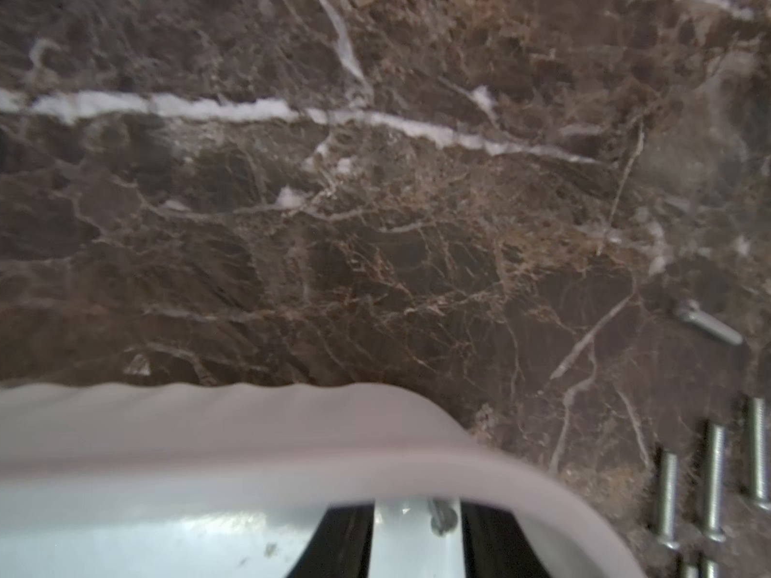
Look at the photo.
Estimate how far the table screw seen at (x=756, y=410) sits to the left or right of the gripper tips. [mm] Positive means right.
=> 144
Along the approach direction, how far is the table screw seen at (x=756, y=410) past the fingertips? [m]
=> 0.040
